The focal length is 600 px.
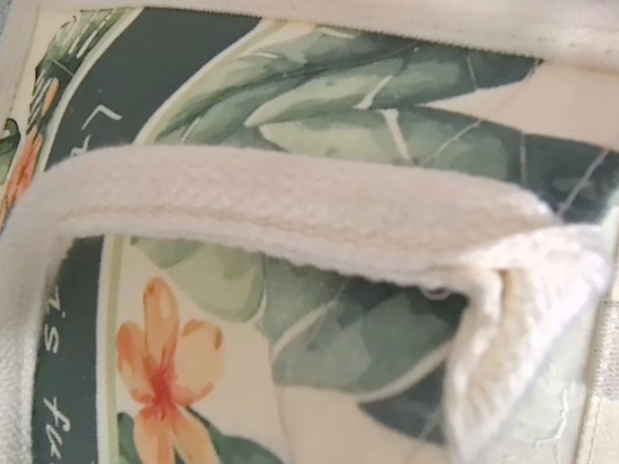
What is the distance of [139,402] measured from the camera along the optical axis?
0.459 feet

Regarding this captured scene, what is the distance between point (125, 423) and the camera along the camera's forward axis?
0.143 m

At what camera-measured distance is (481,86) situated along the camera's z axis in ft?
0.344

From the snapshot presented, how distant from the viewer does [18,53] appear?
0.329 metres

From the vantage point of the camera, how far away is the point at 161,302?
13.6 centimetres

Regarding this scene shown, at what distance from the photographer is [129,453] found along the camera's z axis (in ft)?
0.465

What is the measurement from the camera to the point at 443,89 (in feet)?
0.359
